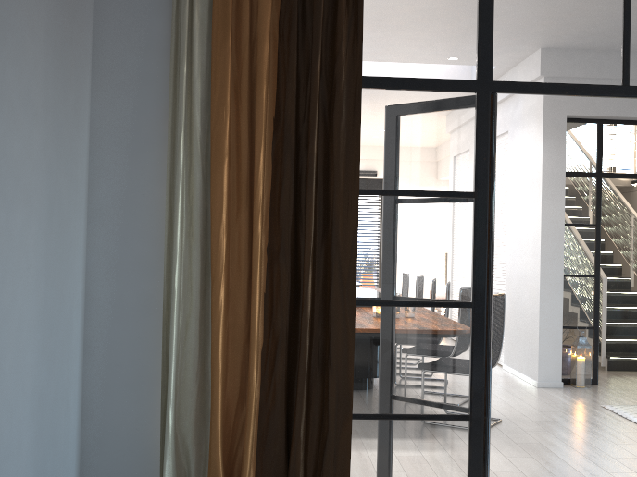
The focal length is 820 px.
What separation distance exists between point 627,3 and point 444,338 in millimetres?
1807

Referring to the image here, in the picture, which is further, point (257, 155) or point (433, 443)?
point (433, 443)

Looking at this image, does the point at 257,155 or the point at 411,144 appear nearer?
the point at 257,155

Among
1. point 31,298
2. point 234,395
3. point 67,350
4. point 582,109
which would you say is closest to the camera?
point 31,298

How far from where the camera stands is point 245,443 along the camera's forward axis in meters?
3.37

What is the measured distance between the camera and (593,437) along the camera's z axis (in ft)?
19.6

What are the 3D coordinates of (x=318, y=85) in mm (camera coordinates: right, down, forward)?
(-2, -640, 3421)

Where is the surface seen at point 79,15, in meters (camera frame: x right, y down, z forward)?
(-0.95, -0.89, 3.27)

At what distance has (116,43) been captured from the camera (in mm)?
3517

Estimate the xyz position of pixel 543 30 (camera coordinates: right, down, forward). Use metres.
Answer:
(1.06, -0.98, 3.84)

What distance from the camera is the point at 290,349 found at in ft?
11.3

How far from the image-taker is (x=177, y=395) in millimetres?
3446

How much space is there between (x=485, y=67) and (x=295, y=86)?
961 mm

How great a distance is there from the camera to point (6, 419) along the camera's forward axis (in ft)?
8.21

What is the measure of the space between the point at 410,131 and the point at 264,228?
87 cm

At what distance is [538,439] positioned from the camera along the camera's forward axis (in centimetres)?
589

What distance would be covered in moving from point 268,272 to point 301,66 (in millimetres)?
892

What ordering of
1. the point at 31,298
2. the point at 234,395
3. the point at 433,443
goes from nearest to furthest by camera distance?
the point at 31,298 → the point at 234,395 → the point at 433,443

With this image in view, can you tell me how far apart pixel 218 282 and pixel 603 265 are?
880 centimetres

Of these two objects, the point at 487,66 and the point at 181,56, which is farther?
the point at 487,66

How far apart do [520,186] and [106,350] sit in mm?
6192

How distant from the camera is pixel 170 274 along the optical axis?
348 centimetres

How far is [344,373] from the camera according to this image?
11.0 feet
